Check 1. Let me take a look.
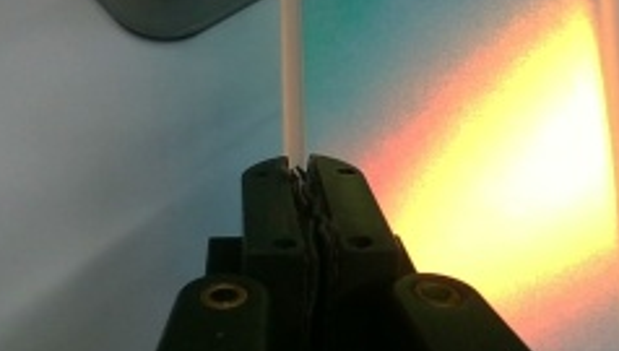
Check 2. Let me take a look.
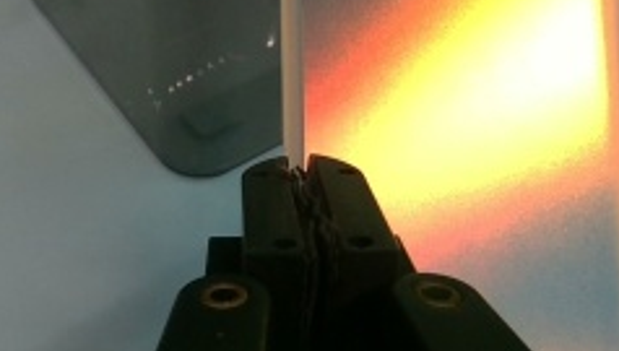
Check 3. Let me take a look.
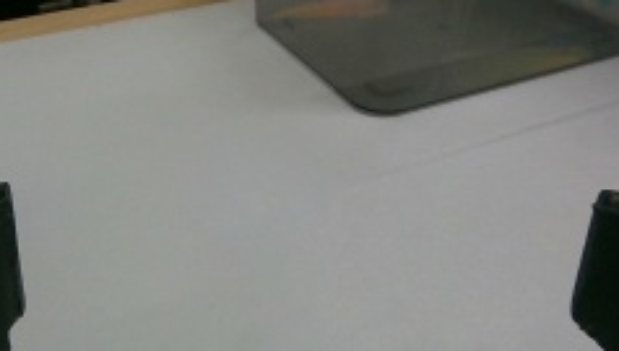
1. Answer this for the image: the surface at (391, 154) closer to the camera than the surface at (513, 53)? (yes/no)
Yes
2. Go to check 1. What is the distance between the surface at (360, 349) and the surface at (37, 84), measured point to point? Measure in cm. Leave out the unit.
14.8
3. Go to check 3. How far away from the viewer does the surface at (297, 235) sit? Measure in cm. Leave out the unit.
24.1
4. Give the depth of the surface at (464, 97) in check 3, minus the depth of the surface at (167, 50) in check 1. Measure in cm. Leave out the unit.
14.3
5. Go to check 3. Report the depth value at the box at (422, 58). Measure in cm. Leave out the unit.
30.3
